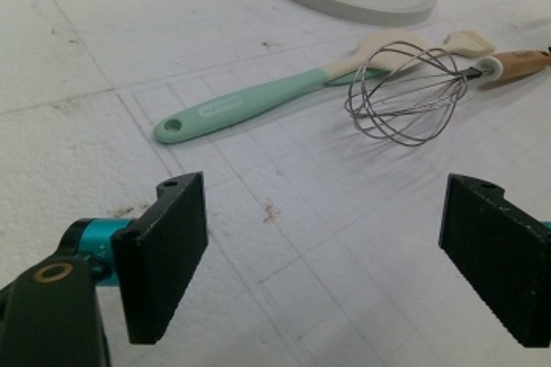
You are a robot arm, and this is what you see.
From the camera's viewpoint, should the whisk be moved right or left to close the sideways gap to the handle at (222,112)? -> left
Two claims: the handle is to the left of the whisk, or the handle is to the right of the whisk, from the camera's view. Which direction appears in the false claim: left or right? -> right
